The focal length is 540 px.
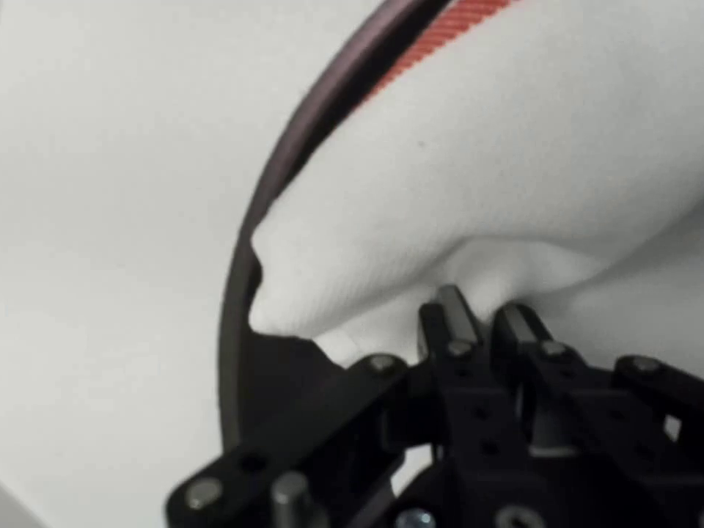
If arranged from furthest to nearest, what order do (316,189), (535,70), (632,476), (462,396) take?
(316,189)
(535,70)
(462,396)
(632,476)

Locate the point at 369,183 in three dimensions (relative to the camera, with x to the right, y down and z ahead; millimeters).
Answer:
(5, -21, 142)

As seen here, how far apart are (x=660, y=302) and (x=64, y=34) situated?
26.5cm

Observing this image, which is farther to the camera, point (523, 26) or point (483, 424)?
point (523, 26)

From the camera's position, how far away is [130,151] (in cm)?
24.7

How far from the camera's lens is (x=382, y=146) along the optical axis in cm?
14.0

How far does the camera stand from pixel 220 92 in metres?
0.22

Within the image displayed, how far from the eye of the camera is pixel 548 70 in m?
0.13

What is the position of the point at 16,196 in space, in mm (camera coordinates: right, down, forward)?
(-170, -35, 281)

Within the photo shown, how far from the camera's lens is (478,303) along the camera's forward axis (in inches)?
6.08

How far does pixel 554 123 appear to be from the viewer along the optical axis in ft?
0.42

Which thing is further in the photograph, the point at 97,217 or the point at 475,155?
the point at 97,217

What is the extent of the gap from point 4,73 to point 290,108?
0.16m

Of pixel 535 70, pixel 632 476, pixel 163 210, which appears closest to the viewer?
pixel 632 476

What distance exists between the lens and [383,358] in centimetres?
12.2

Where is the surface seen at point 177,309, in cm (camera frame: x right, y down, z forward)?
(-8.1, 2.1, 25.5)

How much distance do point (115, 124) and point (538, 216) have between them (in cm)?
19.7

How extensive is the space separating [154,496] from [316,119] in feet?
0.75

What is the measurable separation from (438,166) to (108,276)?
0.20 m

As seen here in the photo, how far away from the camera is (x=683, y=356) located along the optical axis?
158 millimetres

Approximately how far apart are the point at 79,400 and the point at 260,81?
0.652 feet

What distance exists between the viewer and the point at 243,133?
0.22 metres

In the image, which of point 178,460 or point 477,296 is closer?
point 477,296
